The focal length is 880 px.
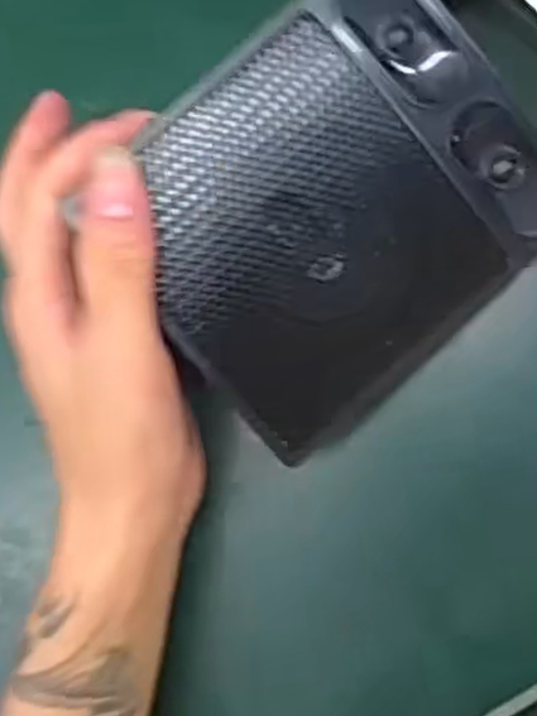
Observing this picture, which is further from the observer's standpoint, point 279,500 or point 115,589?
point 279,500

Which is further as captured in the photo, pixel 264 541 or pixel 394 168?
pixel 264 541

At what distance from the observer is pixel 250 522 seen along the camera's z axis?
391 millimetres

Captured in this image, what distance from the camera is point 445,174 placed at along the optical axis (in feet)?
0.945

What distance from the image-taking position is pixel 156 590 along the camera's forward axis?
0.323 m

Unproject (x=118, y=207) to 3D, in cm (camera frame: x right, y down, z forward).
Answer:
(-4.6, -4.7, 26.8)

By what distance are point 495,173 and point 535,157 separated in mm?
15

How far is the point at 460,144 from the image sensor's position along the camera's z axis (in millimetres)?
287

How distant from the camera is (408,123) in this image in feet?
0.928

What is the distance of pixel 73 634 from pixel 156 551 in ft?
0.122

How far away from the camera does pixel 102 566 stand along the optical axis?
0.301 meters

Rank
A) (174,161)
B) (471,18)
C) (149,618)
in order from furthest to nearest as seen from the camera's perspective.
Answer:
(471,18), (149,618), (174,161)

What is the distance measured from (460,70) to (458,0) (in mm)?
107

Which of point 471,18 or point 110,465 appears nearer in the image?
point 110,465

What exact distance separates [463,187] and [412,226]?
21 millimetres

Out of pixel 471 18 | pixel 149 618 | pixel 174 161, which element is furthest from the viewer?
pixel 471 18

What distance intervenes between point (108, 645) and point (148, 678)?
38mm

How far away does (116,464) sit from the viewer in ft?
0.954

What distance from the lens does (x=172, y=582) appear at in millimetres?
337

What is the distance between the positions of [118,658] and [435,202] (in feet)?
0.622

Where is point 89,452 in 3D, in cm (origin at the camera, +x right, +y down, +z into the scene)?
(-5.9, 3.0, 29.4)

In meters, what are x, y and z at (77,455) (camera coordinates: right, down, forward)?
(-0.064, 0.032, 0.299)

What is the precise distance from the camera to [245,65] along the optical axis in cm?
28.1
